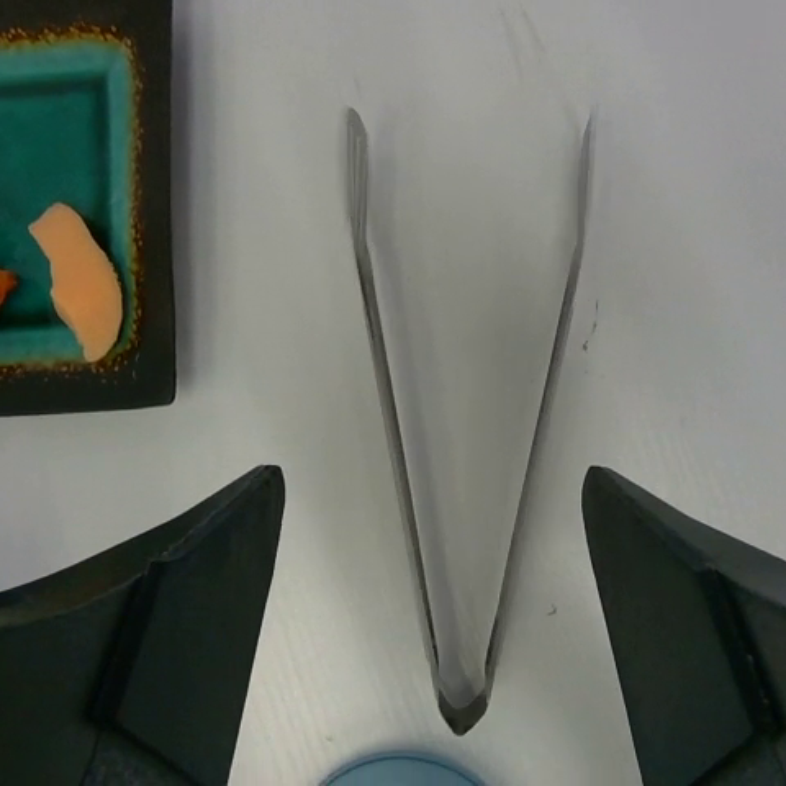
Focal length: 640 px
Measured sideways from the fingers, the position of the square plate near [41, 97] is 19 centimeters left.
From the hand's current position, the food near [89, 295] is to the left.
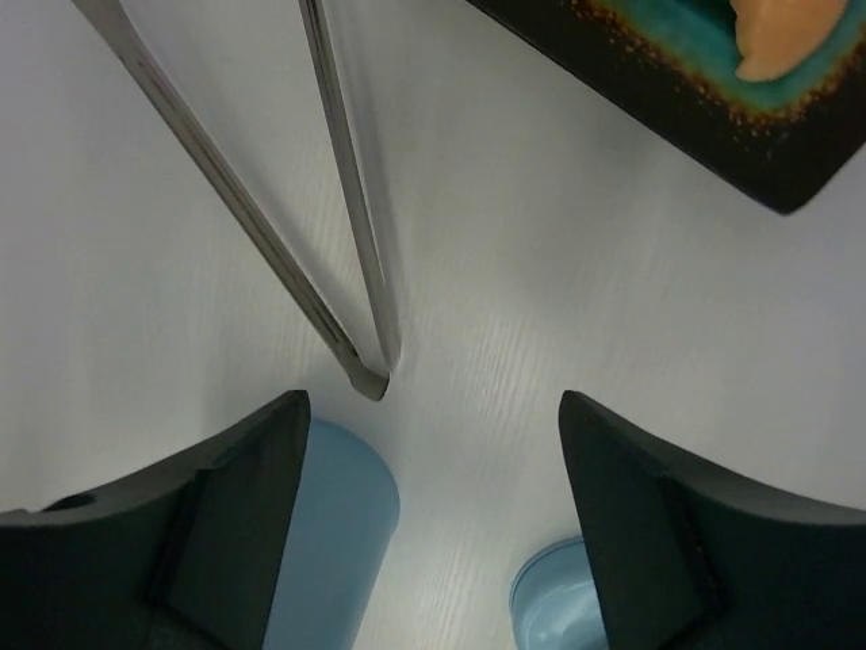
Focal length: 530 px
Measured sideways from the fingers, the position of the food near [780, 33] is 12 centimeters right.
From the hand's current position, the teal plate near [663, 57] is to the right.
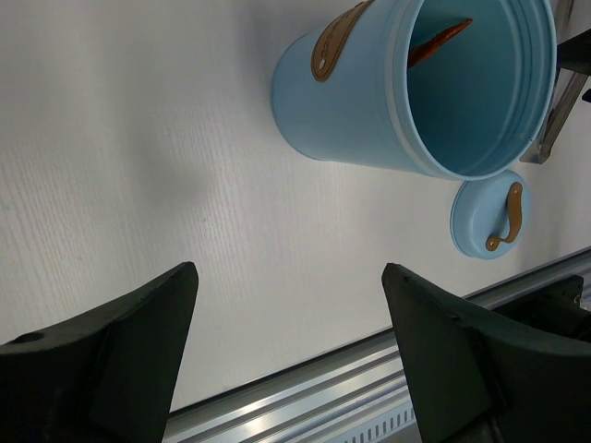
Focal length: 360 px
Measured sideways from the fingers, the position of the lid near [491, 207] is 21 centimeters right.
